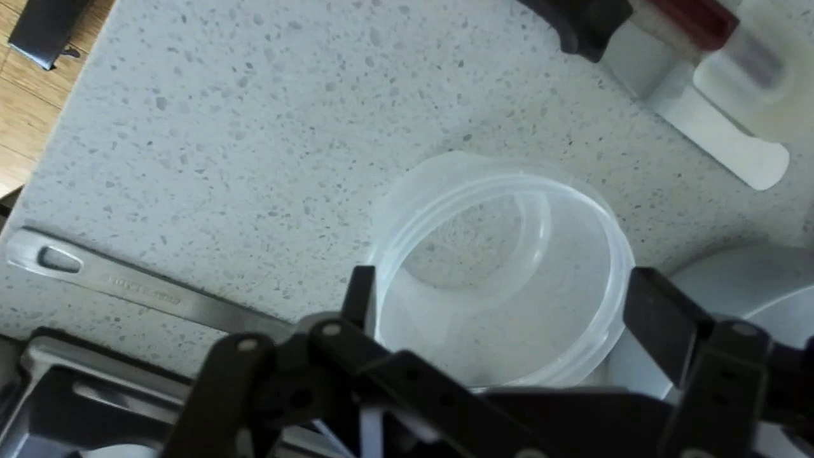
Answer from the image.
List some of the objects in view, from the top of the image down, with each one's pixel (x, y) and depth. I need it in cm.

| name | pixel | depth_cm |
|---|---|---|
| metal utensil | [650, 69] | 22.7 |
| metal utensil | [28, 249] | 21.5 |
| gray bowl | [770, 287] | 23.4 |

